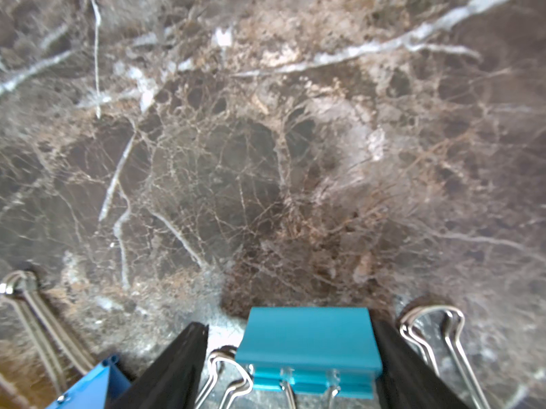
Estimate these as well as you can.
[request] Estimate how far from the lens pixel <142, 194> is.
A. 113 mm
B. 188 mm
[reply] A
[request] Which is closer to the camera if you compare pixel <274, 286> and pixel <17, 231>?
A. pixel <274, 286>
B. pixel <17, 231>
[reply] A
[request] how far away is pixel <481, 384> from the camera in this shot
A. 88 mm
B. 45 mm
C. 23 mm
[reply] A
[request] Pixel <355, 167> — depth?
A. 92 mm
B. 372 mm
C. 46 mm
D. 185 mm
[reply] A
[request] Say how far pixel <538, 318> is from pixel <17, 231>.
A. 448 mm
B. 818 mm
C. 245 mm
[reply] C
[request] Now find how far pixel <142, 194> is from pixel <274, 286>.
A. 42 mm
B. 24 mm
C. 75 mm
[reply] C
